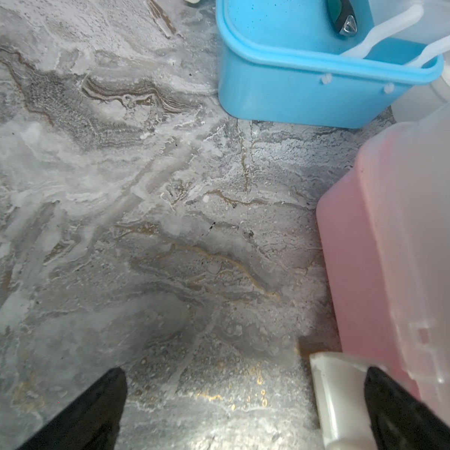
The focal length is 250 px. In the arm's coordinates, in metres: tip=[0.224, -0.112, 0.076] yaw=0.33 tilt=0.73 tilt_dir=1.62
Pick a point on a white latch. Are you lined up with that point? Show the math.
White latch: at (340, 390)
Where the gripper would land, going straight down: (220, 322)
Gap right in the image ≈ 0.071 m
Gap up in the image ≈ -0.037 m
Image right, in the arm's axes = (cos(yaw), sin(yaw)) = (cos(0.33), sin(0.33)) = (0.946, 0.324)
Image up, in the arm's axes = (-sin(yaw), cos(yaw)) = (-0.324, 0.946)
Move = gap right × image right + gap up × image up = 0.071 × (0.946, 0.324) + (-0.037) × (-0.324, 0.946) = (0.079, -0.012) m
Goal = tip + move = (0.224, -0.112) + (0.079, -0.012) = (0.303, -0.124) m
Length of the move = √(0.079² + (-0.012)²) = 0.080 m
Lined up (within 0.02 m)? 0.080 ≥ 0.02, so no
